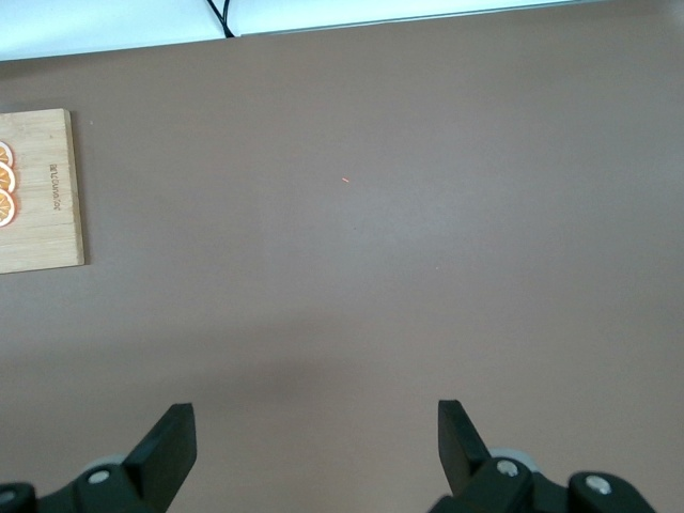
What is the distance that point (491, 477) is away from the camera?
3.98 inches

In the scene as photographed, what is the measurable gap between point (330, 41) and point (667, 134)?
0.546 meters

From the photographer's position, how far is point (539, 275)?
640 mm

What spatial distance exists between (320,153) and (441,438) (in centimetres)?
54.6

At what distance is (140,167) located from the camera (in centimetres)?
63.8

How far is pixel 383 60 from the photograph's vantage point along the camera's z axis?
2.100ft

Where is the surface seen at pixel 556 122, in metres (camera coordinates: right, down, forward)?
(0.330, -0.212, 0.640)

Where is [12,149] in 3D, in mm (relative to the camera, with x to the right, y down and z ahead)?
(-505, -166, 623)

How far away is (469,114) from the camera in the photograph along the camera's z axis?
640 millimetres

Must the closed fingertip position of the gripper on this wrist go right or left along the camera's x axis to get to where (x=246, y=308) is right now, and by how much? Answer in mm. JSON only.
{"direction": "left", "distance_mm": 141}

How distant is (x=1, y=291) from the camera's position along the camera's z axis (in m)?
0.636

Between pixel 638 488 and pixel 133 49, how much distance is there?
1042 mm

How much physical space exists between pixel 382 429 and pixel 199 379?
11.52 inches

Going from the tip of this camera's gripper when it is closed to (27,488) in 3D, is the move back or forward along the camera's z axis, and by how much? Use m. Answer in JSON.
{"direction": "back", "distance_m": 0.065}

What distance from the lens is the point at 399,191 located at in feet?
2.098

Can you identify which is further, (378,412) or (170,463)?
(378,412)

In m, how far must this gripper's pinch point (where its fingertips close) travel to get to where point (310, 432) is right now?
0.519

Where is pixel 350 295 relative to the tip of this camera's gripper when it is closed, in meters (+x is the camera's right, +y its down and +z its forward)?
(0.019, -0.002, 0.475)

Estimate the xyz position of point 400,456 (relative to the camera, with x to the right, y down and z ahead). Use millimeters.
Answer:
(86, 308, 637)

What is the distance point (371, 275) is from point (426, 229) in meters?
0.111

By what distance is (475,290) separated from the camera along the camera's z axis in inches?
25.17

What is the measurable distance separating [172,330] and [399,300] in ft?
1.159

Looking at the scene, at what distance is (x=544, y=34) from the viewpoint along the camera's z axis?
2.103ft

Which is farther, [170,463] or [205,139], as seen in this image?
[205,139]
